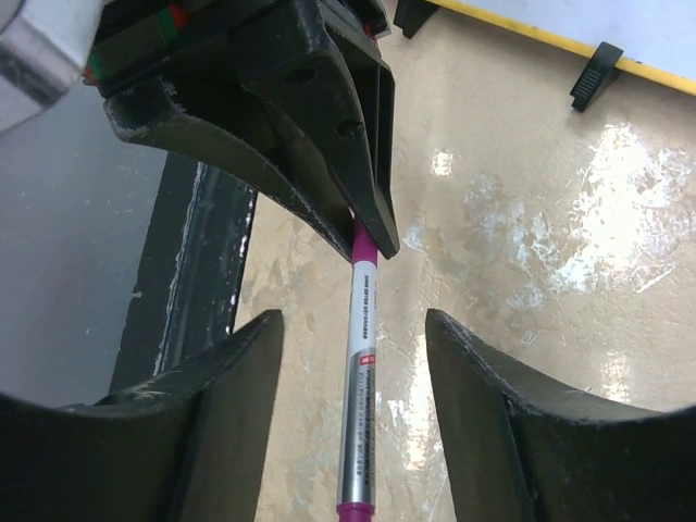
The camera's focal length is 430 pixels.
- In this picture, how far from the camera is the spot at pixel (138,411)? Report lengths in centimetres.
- 6.2 cm, roughly.
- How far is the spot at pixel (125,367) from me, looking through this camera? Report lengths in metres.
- Roughly 0.359 m from the viewpoint.
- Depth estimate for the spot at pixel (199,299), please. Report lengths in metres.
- I'd estimate 0.350 m.
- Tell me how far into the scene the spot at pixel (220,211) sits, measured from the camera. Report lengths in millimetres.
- 367 mm, roughly.
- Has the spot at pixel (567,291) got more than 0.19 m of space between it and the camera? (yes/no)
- yes
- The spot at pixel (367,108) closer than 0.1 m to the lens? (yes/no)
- no
